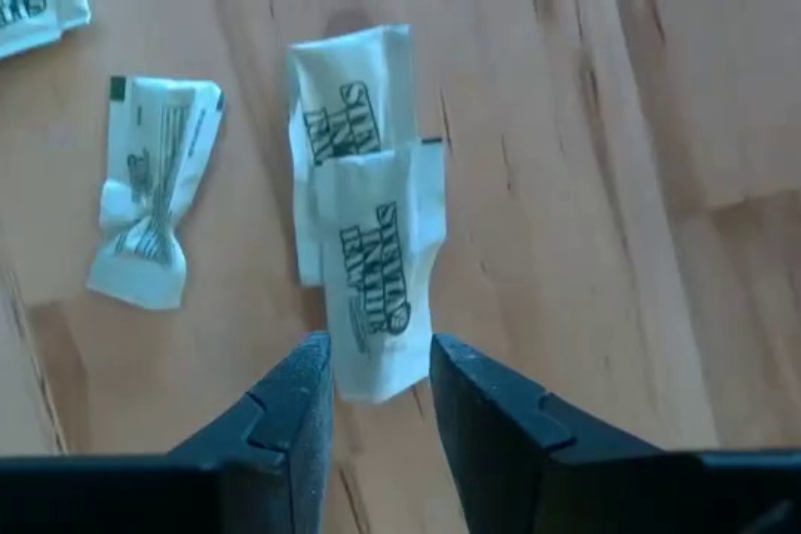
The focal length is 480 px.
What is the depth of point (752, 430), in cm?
11.9
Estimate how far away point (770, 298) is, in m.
0.116
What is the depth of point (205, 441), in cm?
6.1
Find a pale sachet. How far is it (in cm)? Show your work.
Position in the image: (163, 110)
Edge pixels: (141, 306), (168, 81)
Apparent size = sqrt((168 - 141)**2 + (306 - 81)**2) = 227 px
Real size ~ 6.3 cm
Depth = focal length * real size / apparent size = 480 * 6.3 / 227 = 13.3 cm
